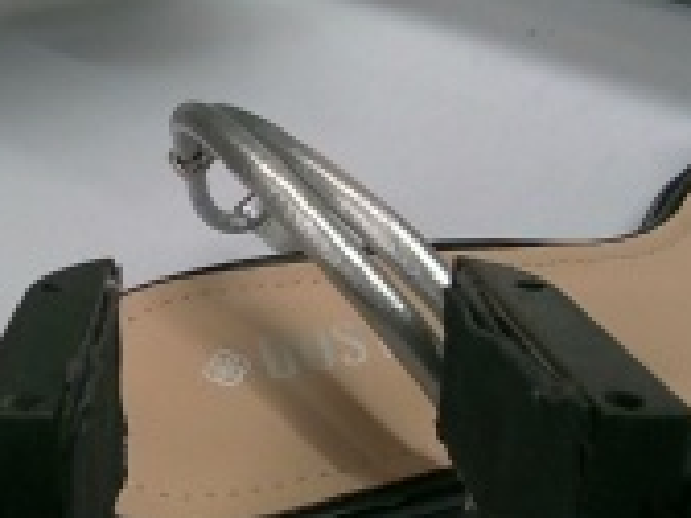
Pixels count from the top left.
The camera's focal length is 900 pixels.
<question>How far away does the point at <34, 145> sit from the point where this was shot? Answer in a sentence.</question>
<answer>From where the picture was taken, the point at <34, 145> is about 0.264 m away.</answer>
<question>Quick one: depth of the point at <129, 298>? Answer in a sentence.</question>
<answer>Relative to the camera, the point at <129, 298> sits at a depth of 0.149 m.</answer>
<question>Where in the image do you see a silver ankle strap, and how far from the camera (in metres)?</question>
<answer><306, 207>, 0.099 m</answer>
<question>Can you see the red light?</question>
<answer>no</answer>
